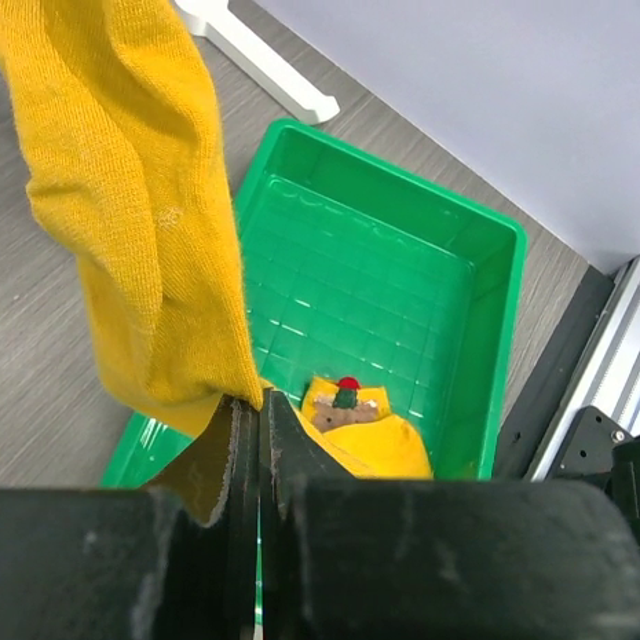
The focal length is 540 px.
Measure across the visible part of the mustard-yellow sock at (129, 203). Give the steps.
Real size ≈ 4.3 cm
Edge pixels: (45, 228), (224, 175)
Apparent size = √((224 - 45)² + (228 - 175)²) = 187 px
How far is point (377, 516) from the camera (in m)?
0.033
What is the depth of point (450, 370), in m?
0.474
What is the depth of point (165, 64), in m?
0.110
